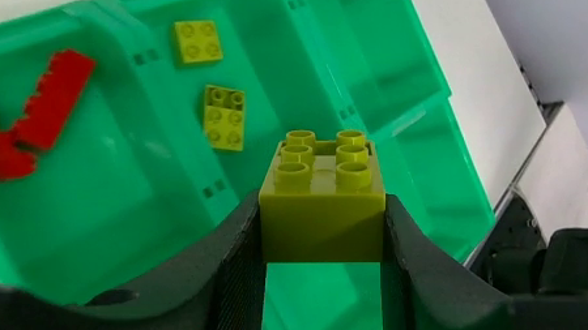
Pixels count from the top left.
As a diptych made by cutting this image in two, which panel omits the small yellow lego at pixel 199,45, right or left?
Right
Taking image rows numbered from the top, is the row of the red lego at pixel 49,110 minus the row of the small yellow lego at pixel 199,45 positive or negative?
Positive
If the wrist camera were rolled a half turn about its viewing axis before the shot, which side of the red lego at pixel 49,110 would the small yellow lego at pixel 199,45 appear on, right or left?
Left
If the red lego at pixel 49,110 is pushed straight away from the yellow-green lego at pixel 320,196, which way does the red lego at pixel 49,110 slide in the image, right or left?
Left
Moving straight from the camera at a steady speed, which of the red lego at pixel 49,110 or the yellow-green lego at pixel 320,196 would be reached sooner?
The yellow-green lego
